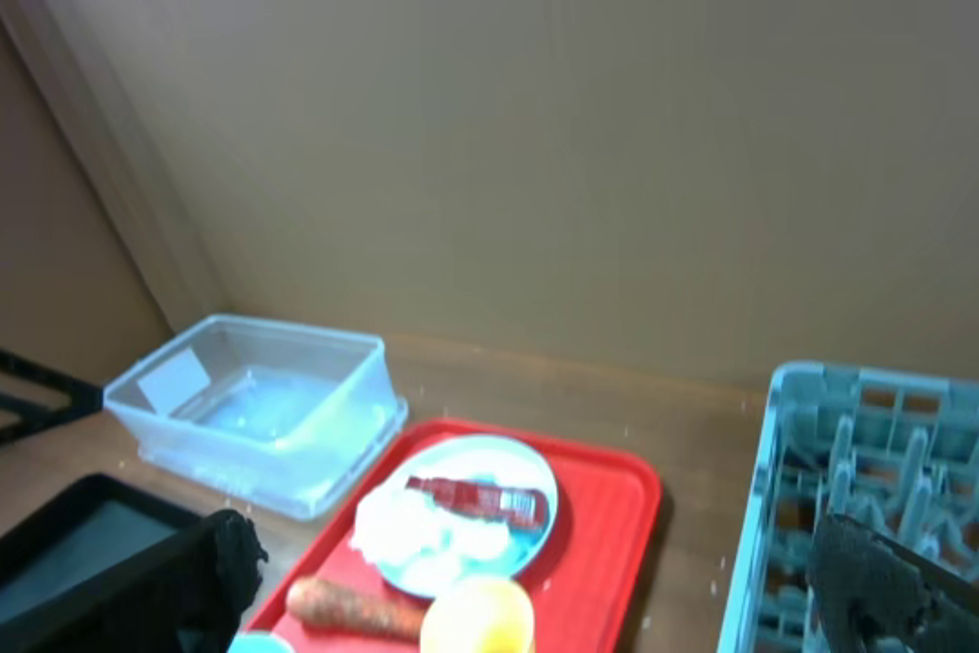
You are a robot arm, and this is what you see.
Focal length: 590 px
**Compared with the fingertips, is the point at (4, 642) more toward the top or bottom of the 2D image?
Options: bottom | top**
bottom

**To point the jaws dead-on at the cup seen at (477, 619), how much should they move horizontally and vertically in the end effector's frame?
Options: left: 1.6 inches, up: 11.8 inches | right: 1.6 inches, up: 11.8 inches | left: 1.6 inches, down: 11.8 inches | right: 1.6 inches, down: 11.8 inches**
left: 1.6 inches, down: 11.8 inches

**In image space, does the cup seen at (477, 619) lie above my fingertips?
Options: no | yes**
no

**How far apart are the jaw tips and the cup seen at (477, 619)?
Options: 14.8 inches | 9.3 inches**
14.8 inches

